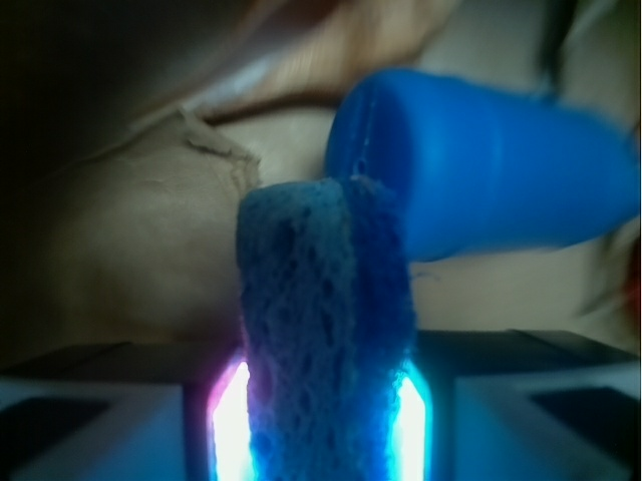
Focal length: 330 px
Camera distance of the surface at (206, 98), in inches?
3.1 inches
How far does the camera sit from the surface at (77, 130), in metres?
0.076 metres
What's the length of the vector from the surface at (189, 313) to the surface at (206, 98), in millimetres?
56 millimetres
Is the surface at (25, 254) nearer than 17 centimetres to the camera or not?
Yes
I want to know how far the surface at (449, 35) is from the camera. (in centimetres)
9.2 centimetres
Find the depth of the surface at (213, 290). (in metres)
0.091 metres
